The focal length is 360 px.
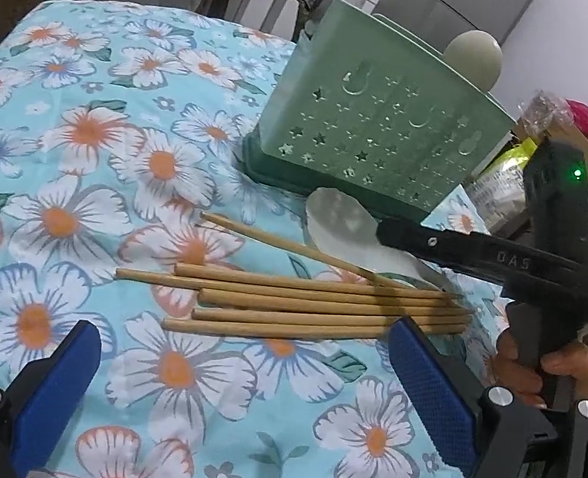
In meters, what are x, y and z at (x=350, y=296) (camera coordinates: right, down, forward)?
(0.036, 0.036, 0.224)

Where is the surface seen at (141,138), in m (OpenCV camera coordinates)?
(-0.093, -0.062, 0.201)

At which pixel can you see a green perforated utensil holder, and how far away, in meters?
(372,125), 0.240 meters

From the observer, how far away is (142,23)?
0.313 m

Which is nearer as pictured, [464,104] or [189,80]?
[464,104]

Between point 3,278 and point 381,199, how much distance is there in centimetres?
27.5

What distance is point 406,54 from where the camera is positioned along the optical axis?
7.73 inches

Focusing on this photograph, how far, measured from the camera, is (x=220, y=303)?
0.596ft

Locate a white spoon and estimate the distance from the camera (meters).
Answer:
(340, 219), 0.272 meters

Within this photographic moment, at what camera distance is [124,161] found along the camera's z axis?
0.186 meters

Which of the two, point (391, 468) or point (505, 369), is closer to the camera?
point (391, 468)

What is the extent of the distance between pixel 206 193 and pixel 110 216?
6.2cm

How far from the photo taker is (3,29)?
2.511ft

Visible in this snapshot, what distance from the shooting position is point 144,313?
15.5cm

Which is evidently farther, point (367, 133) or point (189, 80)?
point (189, 80)

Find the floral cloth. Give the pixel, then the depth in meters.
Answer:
(56, 215), 0.148 meters

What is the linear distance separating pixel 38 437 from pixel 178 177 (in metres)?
0.165

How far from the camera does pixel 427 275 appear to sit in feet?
0.963

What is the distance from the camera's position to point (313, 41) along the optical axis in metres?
0.203

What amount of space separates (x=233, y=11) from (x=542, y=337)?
1784 millimetres
